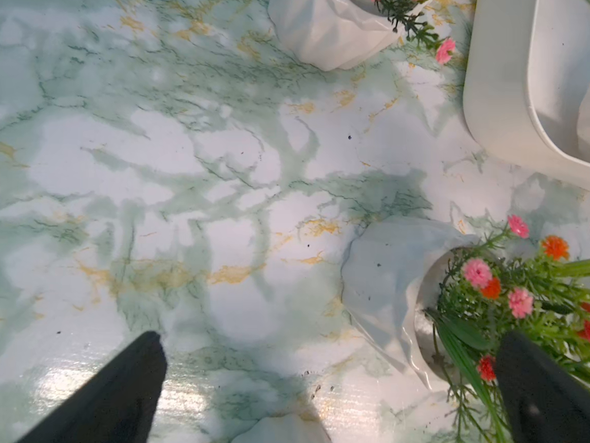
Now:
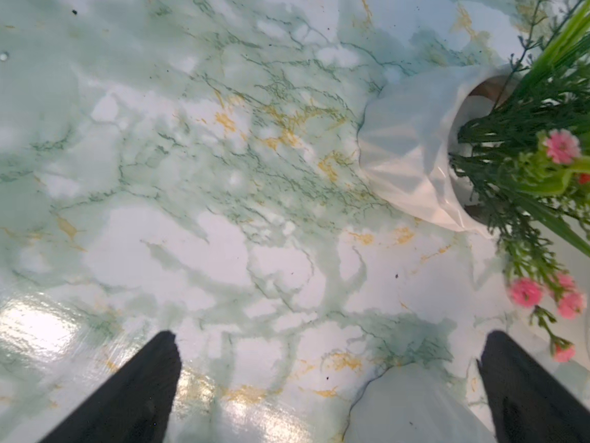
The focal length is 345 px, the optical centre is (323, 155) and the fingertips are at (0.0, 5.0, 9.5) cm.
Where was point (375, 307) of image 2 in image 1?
[336, 170]
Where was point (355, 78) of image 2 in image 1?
out of view
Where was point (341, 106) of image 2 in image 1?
out of view
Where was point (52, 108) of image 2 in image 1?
out of view
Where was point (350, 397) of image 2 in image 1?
[337, 260]
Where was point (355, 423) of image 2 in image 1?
[349, 284]
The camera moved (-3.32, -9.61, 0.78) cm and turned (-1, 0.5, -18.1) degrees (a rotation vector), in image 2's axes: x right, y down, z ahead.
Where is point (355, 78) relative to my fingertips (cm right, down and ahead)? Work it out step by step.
Match in image 1: out of view, so can't triangulate
Estimated depth ≈ 23.6 cm
Right of the camera ≈ 2.1 cm
Down from the camera ≈ -4.9 cm
From the fingertips = (right, down, depth) - fingertips = (2.1, -4.9, 23.6) - (0.0, 5.0, 9.5) = (2.1, -9.9, 14.1) cm
Between the fingers? no
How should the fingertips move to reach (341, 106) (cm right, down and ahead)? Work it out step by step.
Match in image 1: out of view, so can't triangulate
Estimated depth ≈ 23.3 cm
Right of the camera ≈ 1.2 cm
Down from the camera ≈ -3.1 cm
From the fingertips = (right, down, depth) - fingertips = (1.2, -3.1, 23.3) - (0.0, 5.0, 9.5) = (1.2, -8.1, 13.8) cm
Between the fingers? no
